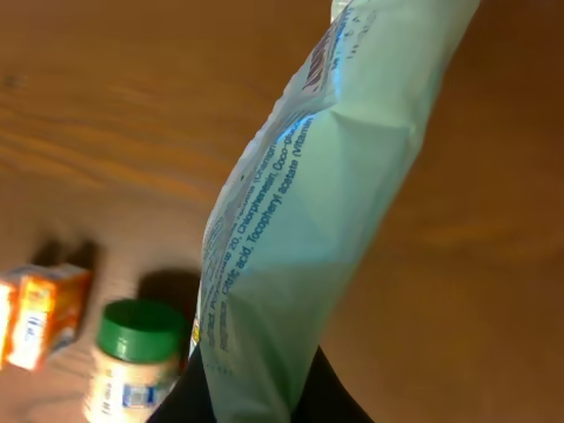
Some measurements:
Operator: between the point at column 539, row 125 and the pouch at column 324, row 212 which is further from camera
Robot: point at column 539, row 125
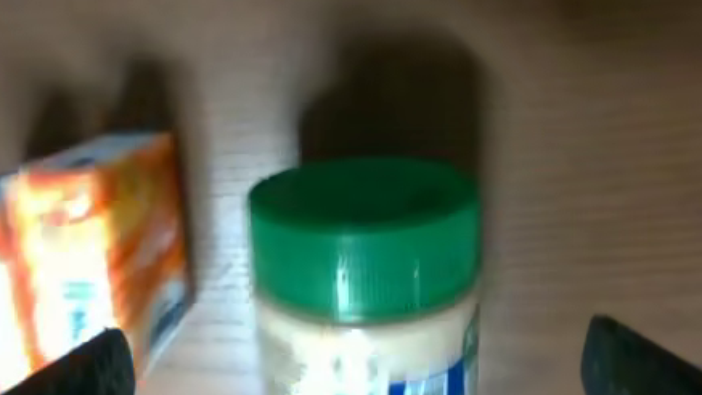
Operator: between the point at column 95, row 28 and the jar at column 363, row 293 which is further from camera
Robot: point at column 95, row 28
